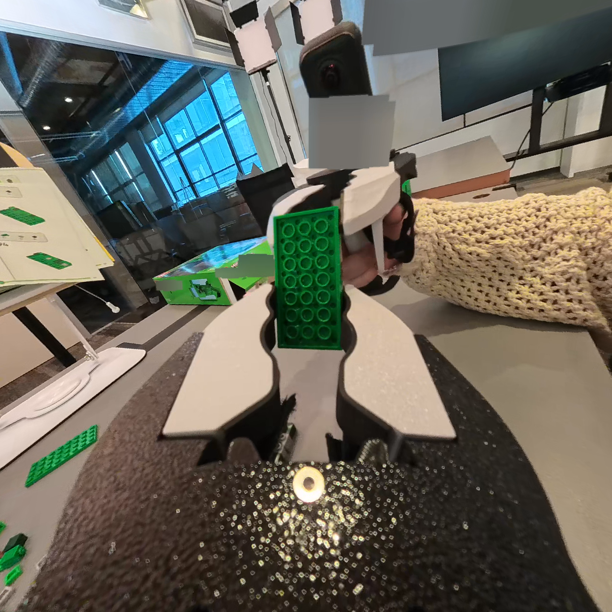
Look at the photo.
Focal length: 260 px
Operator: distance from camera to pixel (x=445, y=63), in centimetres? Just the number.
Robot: 198.1
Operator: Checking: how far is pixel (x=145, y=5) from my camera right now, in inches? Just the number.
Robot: 98.5
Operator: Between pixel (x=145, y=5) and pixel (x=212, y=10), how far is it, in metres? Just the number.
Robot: 0.945
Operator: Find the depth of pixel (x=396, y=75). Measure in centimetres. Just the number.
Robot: 314.0
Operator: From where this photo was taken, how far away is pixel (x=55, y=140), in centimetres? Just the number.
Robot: 361.5
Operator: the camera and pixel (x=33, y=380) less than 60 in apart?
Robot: no
